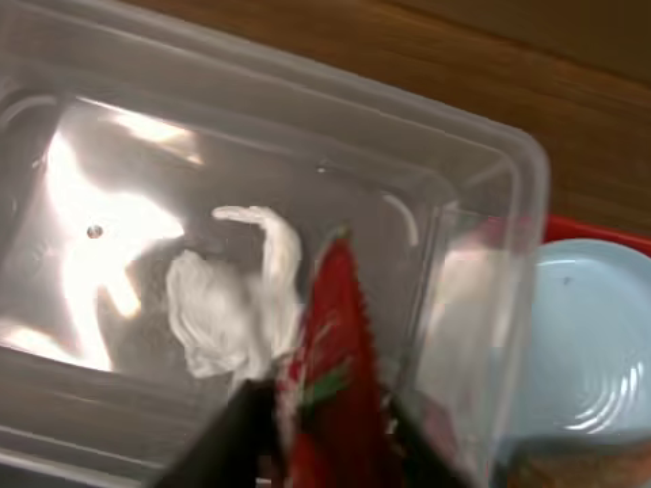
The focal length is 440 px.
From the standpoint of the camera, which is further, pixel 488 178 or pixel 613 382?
pixel 613 382

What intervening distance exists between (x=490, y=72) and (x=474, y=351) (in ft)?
0.69

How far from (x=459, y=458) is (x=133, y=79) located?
250 millimetres

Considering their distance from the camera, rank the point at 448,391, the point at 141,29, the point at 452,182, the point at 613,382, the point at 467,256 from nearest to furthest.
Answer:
the point at 141,29 → the point at 448,391 → the point at 467,256 → the point at 452,182 → the point at 613,382

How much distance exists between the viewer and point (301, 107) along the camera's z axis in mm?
224

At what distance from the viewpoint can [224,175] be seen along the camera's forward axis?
0.28 meters

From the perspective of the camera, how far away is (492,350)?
0.626 feet

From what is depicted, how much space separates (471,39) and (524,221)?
18.2cm

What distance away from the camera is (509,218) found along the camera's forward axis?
0.20 metres

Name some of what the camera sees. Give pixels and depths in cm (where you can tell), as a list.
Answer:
- red wrapper (335,366)
- crumpled white tissue (227,311): 24.9 cm

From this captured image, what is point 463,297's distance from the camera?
0.23m

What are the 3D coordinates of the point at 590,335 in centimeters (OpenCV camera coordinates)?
(17.9, 6.2, 29.8)

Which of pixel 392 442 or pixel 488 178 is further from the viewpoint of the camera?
pixel 488 178

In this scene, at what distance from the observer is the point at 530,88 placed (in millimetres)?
318

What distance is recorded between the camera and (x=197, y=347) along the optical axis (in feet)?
0.83

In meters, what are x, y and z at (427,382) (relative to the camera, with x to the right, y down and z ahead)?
(0.056, 0.076, 0.242)

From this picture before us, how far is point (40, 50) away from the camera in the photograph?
228mm

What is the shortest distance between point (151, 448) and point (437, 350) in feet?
0.59
